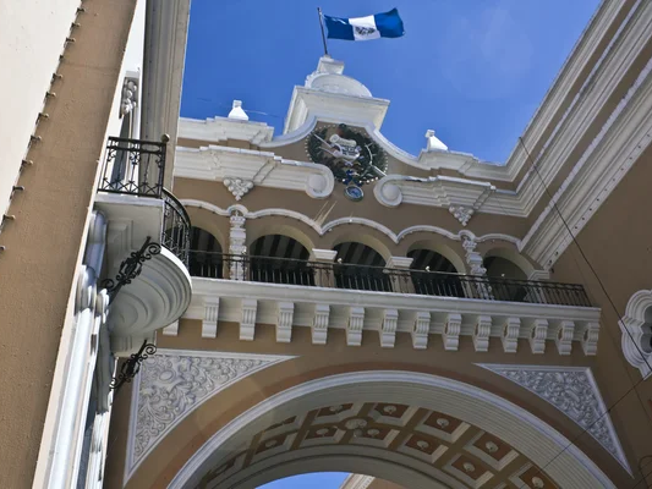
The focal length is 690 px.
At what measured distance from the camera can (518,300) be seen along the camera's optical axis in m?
13.7

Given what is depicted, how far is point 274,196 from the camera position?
1232 cm

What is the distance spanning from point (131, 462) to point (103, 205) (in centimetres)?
463

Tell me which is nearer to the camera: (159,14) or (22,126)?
(22,126)

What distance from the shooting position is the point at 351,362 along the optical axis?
9959 mm

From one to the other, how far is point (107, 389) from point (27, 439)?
10.4 ft

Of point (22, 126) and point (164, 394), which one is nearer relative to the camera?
point (22, 126)

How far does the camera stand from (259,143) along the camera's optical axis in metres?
13.0

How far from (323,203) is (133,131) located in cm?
537

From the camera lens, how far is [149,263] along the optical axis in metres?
5.57

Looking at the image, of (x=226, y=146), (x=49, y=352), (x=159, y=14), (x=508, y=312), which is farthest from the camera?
(x=226, y=146)

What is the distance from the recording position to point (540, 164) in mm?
13193

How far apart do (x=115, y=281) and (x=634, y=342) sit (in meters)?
8.05

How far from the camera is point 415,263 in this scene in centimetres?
1453

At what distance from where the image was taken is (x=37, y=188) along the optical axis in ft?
14.2

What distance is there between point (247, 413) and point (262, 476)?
283 centimetres

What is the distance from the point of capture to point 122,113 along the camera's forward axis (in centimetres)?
618

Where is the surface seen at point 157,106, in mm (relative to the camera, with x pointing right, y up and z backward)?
(-2038, 1662, -8329)

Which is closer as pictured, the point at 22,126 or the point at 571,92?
the point at 22,126

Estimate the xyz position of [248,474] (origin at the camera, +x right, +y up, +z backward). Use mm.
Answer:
(-1254, -3754, -11224)

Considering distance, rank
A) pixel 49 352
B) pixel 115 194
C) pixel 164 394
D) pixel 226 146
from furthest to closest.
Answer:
pixel 226 146 > pixel 164 394 > pixel 115 194 > pixel 49 352

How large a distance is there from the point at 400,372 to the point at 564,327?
116 inches

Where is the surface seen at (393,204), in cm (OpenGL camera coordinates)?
(126, 74, -1290)
